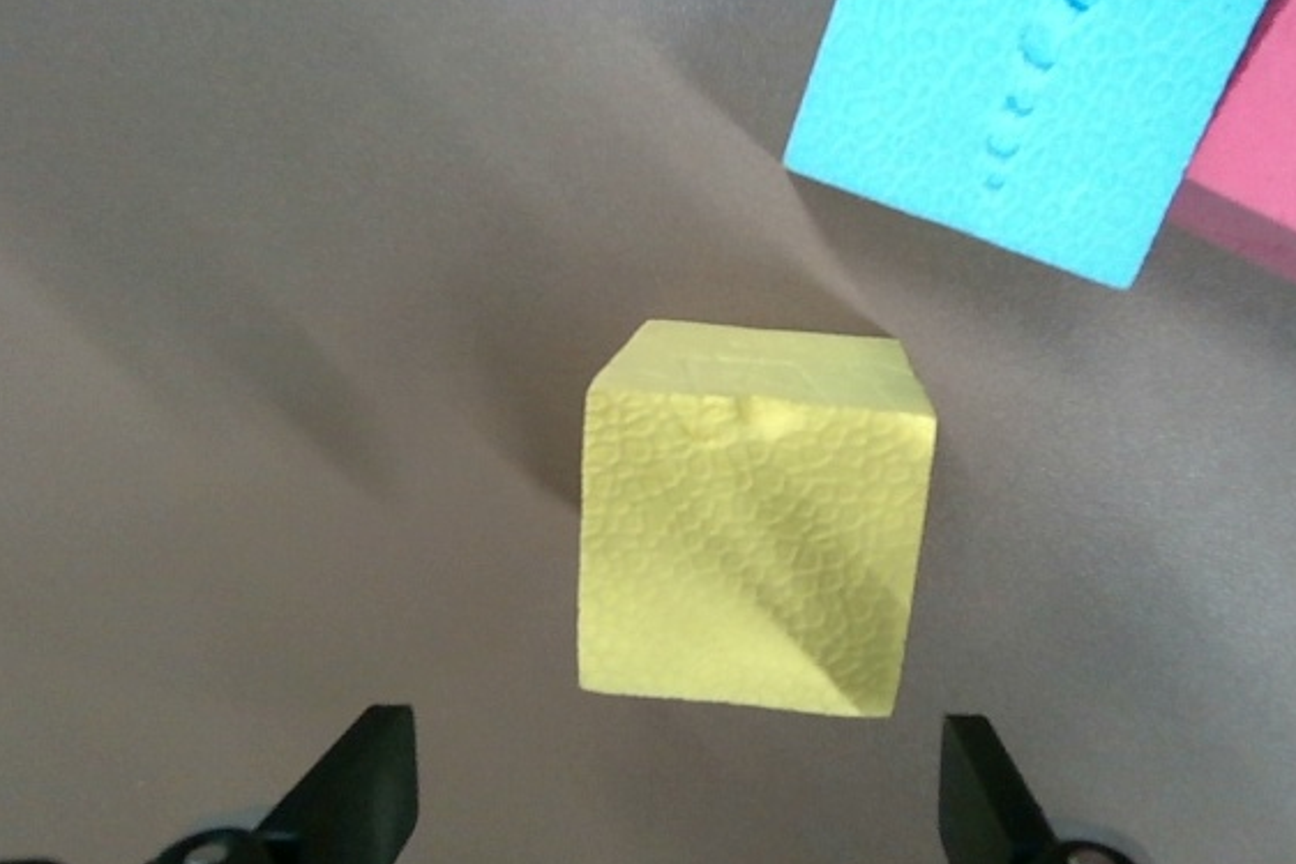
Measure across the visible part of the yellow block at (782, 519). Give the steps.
Actual span ≈ 5.8 cm
Opposite edges: (585, 503), (920, 531)
Apparent span = √((920 − 585)² + (531 − 503)²) = 336 px
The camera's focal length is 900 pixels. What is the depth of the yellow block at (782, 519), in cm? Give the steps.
Depth = focal length × actual span ÷ apparent span = 900 × 5.8 ÷ 336 = 15.5 cm
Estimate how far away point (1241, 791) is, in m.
0.23
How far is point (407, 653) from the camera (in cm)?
24.0
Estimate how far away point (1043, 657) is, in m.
0.23
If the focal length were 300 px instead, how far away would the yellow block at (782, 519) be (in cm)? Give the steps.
Depth = focal length × actual span ÷ apparent span = 300 × 5.8 ÷ 336 = 5.2 cm
